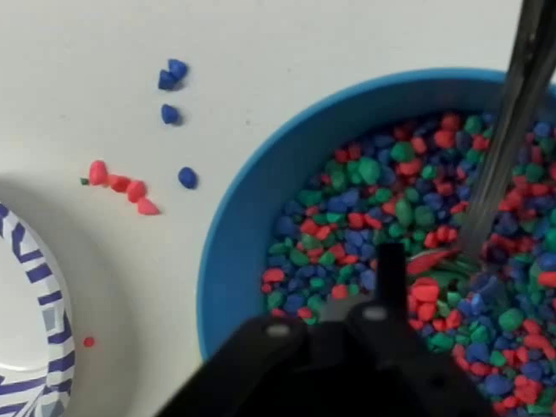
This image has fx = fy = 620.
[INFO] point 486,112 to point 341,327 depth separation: 5.6 cm.
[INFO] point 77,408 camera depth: 36.0 cm.
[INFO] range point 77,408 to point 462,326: 23.9 cm.
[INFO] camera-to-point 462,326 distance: 21.0 cm.
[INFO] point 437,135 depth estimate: 19.2 cm.
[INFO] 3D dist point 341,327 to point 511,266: 9.7 cm.
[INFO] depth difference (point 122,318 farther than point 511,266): 13.3 cm.
